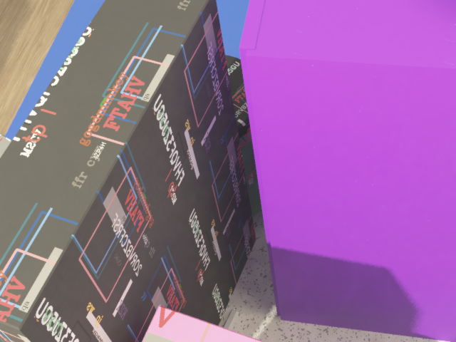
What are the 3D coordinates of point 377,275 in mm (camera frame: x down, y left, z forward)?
(69, -100, 498)

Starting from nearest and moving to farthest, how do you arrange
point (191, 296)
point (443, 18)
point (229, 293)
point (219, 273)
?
1. point (443, 18)
2. point (191, 296)
3. point (219, 273)
4. point (229, 293)

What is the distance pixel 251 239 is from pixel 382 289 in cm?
14.2

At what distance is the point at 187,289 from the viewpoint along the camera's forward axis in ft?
1.637

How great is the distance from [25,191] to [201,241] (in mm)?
178

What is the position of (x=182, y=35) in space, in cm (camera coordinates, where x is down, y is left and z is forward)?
(-6.9, 2.3, 38.1)

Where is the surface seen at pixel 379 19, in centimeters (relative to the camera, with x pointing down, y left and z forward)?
(-6.8, -6.8, 33.4)

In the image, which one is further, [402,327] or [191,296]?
[402,327]

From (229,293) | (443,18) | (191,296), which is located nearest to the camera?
(443,18)

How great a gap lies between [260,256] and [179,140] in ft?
0.802

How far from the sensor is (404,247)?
0.458m

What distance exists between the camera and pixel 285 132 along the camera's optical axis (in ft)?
1.234

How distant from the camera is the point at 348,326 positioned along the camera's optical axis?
585 millimetres

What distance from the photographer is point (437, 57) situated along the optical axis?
319 millimetres

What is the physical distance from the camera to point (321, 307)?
1.843 feet

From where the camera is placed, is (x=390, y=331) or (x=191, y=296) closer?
(x=191, y=296)

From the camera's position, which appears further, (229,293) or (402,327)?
(229,293)

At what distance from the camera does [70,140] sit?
35.3 cm

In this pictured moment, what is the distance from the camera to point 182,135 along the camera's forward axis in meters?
0.412

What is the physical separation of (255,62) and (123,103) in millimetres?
70

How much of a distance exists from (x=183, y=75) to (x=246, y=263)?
274mm

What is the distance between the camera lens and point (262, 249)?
2.082ft

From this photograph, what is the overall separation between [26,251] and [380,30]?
182 millimetres
